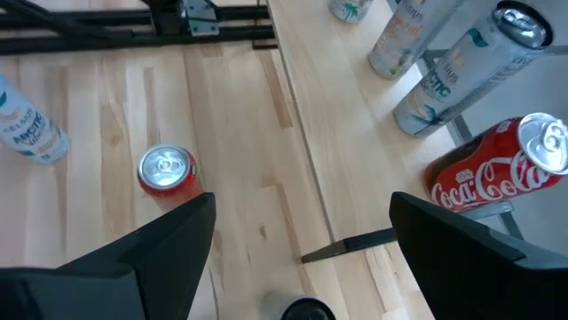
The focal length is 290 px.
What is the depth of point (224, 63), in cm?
53.5
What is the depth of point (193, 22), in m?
0.525
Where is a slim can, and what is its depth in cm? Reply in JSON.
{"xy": [32, 134], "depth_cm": 35.0}
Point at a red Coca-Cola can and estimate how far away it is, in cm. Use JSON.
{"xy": [509, 164], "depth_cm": 23.4}
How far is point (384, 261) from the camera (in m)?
0.443
